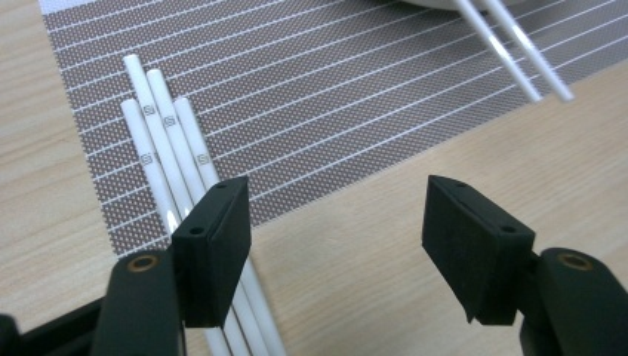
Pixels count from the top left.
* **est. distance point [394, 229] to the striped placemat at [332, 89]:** 7.8cm
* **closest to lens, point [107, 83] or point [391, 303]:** point [391, 303]
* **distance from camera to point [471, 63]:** 18.1cm
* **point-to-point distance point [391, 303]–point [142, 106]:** 14.5cm
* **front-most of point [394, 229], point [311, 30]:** point [394, 229]
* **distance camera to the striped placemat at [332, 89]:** 16.9cm
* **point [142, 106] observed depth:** 15.1cm
